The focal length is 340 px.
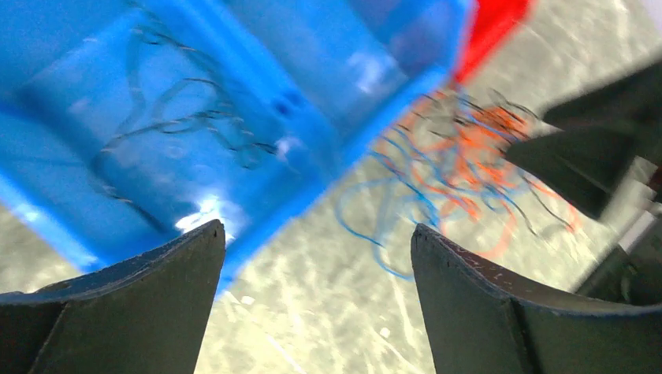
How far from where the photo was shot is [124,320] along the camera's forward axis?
77 mm

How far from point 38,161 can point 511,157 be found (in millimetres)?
324

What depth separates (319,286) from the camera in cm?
32.9

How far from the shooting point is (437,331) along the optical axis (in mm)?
110

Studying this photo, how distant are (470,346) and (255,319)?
266 millimetres

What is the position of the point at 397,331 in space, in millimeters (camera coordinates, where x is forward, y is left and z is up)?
(348, -69, -150)

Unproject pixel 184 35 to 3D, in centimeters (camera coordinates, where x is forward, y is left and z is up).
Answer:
(24.9, 10.8, 11.1)

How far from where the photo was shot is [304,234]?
0.326m

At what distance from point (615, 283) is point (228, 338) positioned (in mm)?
449

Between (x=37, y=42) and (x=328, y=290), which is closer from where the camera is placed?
(x=37, y=42)

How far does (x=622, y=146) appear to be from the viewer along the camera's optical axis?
0.186 meters

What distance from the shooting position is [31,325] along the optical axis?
0.053 m

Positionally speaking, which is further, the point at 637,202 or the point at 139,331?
the point at 637,202

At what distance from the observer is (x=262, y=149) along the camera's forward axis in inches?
12.30

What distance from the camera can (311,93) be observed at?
326mm

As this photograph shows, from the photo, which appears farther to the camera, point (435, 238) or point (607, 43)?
point (607, 43)

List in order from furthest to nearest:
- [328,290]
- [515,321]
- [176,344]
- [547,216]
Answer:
1. [547,216]
2. [328,290]
3. [176,344]
4. [515,321]

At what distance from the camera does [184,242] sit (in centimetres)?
11.1

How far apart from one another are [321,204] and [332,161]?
9.1 centimetres

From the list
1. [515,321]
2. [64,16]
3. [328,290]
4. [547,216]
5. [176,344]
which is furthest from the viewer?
[547,216]

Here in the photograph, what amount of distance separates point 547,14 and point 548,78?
75 millimetres

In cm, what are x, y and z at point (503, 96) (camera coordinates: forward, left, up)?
(38.0, -19.4, 10.2)

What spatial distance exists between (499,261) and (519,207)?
0.066 meters
